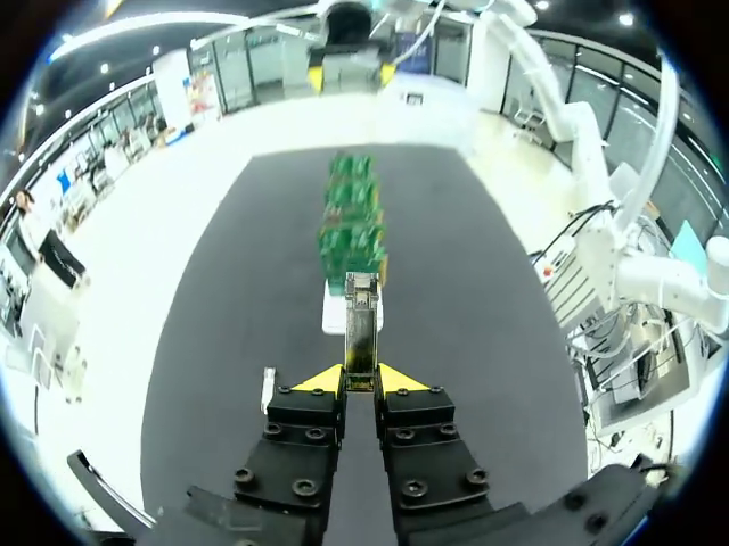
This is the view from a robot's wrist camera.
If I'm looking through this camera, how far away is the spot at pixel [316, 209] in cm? 47.4 cm
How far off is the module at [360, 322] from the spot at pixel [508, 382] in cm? 27.1 cm
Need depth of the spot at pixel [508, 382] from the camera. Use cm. 26.0 cm
